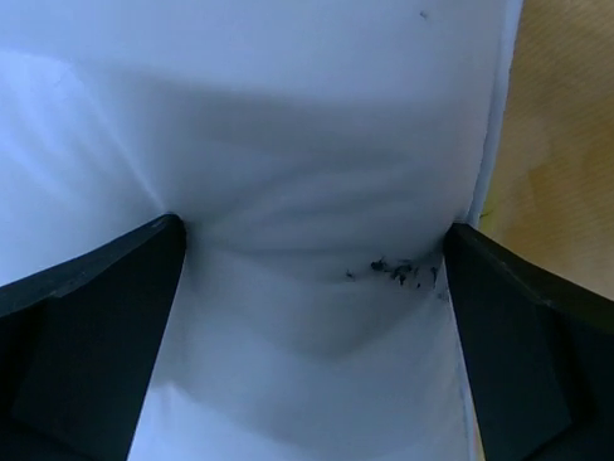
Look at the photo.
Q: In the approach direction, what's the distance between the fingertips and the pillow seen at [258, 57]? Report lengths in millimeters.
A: ~24 millimeters
